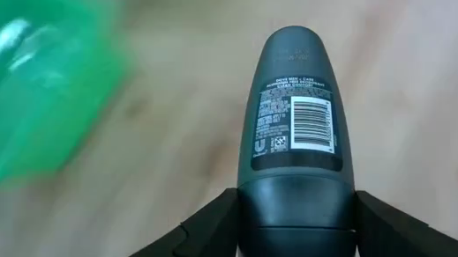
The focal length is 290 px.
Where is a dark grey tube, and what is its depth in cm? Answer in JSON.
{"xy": [295, 123], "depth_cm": 9.9}
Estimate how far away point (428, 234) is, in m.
0.07
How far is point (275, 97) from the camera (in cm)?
10.6
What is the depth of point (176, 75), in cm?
20.3
